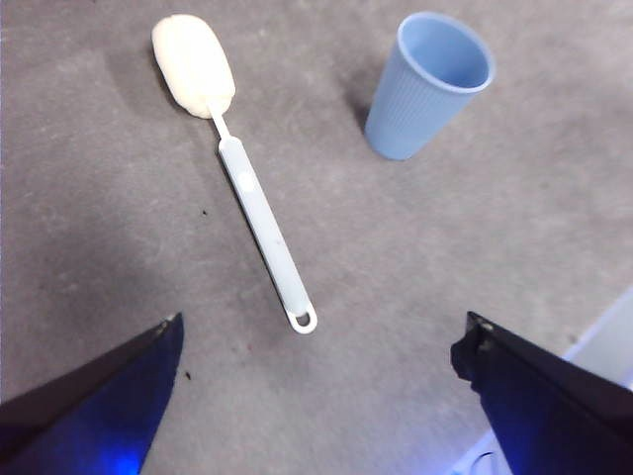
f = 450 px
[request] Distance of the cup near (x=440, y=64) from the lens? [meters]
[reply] 0.396 meters
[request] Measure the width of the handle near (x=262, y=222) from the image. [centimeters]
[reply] 1.9 centimeters
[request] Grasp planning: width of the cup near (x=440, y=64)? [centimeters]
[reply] 6.9 centimeters
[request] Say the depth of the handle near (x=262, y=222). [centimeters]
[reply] 34.0 centimeters
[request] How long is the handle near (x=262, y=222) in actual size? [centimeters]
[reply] 17.1 centimeters
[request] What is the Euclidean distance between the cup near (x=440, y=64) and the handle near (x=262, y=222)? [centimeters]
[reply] 21.2 centimeters
